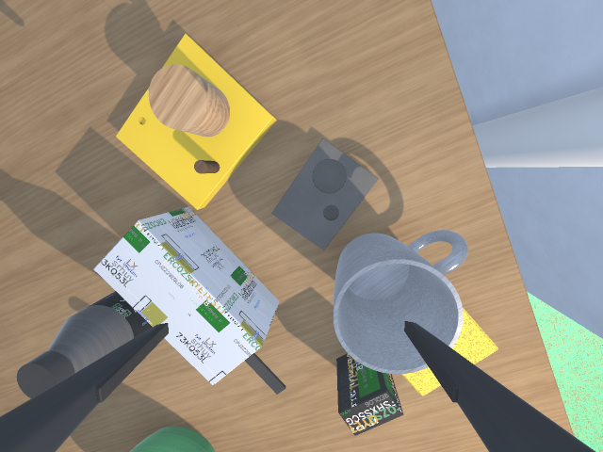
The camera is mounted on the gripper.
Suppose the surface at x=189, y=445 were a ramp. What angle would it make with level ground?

74 degrees.

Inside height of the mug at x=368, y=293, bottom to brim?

9.7 cm.

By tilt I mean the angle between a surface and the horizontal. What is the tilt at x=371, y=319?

86 degrees.

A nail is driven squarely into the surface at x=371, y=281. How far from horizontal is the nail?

90 degrees.

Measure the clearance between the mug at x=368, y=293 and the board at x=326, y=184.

1.6 cm.

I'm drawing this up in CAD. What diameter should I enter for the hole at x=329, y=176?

3.2 cm.

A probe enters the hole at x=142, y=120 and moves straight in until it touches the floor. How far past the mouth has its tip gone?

0.4 cm.

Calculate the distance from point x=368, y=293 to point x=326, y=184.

12.3 cm.

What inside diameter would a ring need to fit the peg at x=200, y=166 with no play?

1.2 cm.

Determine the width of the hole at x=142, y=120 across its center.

0.7 cm.

